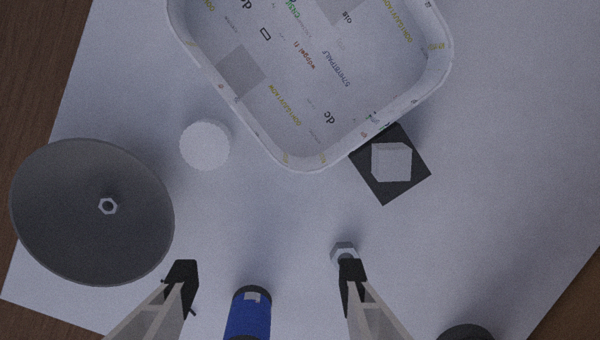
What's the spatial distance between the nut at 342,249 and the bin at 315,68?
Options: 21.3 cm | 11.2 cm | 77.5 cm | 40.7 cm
21.3 cm
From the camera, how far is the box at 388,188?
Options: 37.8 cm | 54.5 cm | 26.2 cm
37.8 cm
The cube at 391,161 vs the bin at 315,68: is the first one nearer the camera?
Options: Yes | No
Yes
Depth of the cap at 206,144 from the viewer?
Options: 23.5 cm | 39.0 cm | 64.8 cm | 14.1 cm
39.0 cm
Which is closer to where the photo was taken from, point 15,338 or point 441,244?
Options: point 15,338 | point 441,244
point 441,244
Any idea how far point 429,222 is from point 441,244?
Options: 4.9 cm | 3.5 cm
3.5 cm
